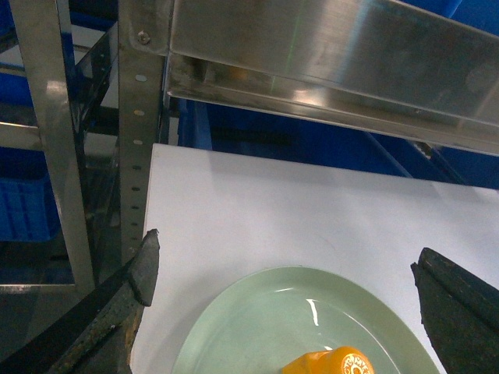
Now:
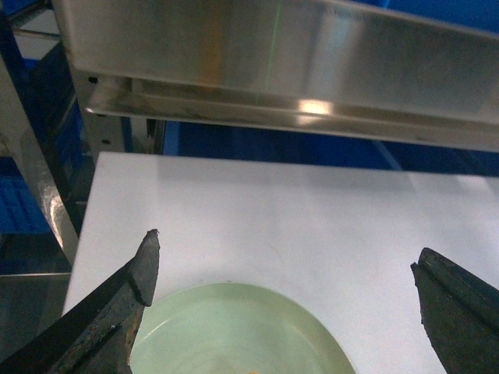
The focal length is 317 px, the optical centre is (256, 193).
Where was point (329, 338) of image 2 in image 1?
[398, 323]
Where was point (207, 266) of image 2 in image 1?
[270, 255]
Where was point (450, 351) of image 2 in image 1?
on the gripper
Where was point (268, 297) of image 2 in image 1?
[335, 283]
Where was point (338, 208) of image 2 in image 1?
[378, 208]
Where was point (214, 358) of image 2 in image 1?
[291, 340]
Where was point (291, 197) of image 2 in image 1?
[334, 196]
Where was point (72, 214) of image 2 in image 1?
[89, 218]
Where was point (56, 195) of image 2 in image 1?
[78, 196]
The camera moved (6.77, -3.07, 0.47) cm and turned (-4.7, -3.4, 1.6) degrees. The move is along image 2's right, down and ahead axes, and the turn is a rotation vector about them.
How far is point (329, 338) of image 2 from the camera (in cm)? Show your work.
Same point in image 1: (398, 323)
Lens distortion: small
Without the rotation = (398, 323) rotated by (4.7, 3.4, -1.6) degrees = (420, 293)
Shift in x = 420 - 329 = 91 px
Pixels from centre = 420 - 256 = 164 px
Depth = (focal length * move right - pixels from centre * move ahead) / shift = (317 * 6.77 - 164 * 0.47) / 91 = (2146.09 - 77.08) / 91 = 2069.01 / 91 = 22.7 cm
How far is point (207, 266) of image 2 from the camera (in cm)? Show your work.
Same point in image 1: (270, 255)
Lens distortion: small
Without the rotation = (270, 255) rotated by (4.7, 3.4, -1.6) degrees = (290, 228)
Shift in x = 290 - 207 = 83 px
Pixels from centre = 290 - 256 = 34 px
Depth = (focal length * move right - pixels from centre * move ahead) / shift = (317 * 6.77 - 34 * 0.47) / 83 = (2146.09 - 15.98) / 83 = 2130.11 / 83 = 25.7 cm
